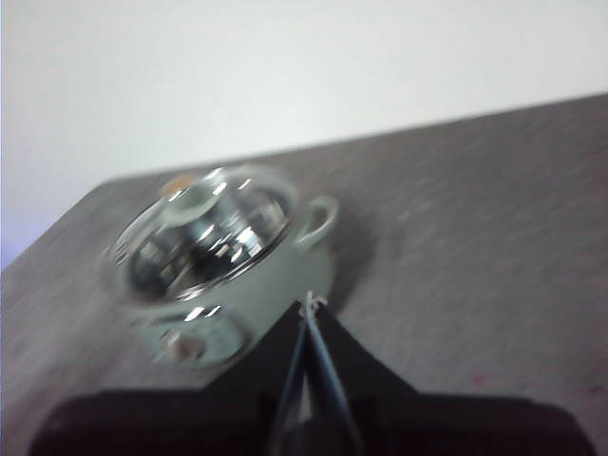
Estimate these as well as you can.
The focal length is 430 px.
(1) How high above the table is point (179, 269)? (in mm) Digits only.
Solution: 70
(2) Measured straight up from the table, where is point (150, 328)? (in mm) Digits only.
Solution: 106
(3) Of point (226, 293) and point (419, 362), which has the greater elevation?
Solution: point (226, 293)
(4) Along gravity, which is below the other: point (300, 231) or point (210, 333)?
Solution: point (210, 333)
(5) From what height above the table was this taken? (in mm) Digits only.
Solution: 371
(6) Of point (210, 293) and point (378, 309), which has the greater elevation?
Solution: point (210, 293)
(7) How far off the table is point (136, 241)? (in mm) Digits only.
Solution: 123
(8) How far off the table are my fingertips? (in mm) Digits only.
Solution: 278
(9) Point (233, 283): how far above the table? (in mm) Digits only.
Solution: 127
